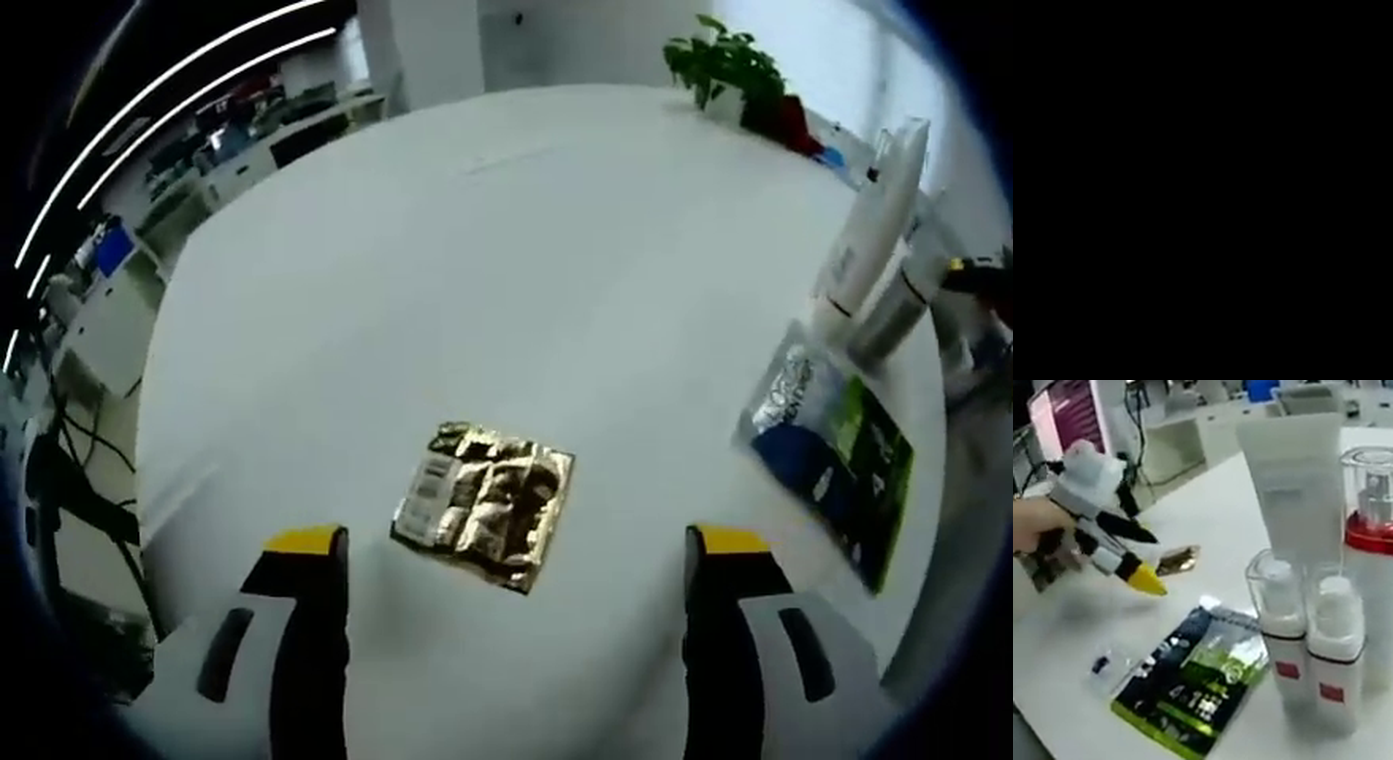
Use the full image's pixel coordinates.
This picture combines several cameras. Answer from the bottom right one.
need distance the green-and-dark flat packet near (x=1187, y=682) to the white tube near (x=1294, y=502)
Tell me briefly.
Roughly 7.0 inches in a straight line.
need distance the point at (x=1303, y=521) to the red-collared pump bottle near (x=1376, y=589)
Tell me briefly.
Roughly 2.3 inches in a straight line.
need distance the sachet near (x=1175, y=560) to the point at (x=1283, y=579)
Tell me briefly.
Roughly 13.0 inches in a straight line.
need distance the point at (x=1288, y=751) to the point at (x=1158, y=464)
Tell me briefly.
Roughly 147.9 inches in a straight line.
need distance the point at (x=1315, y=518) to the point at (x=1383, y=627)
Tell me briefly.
Roughly 3.1 inches in a straight line.
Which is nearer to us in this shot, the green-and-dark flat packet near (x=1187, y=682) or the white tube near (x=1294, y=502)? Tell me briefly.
The white tube is in front.
